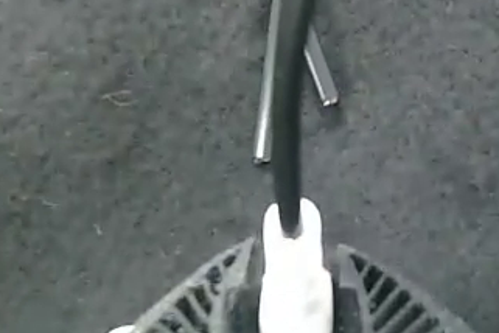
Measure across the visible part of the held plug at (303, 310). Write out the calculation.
Real size ≈ 1.3 cm
Opposite edges: (259, 315), (333, 308)
Apparent size = √((333 − 259)² + (315 − 308)²) = 74 px
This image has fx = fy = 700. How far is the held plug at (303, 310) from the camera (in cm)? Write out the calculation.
Depth = focal length × real size ÷ apparent size = 700 × 1.3 ÷ 74 = 12.3 cm
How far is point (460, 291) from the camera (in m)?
0.154
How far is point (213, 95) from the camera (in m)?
0.172
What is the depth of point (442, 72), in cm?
17.1
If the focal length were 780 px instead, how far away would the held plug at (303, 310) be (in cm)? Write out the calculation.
Depth = focal length × real size ÷ apparent size = 780 × 1.3 ÷ 74 = 13.7 cm
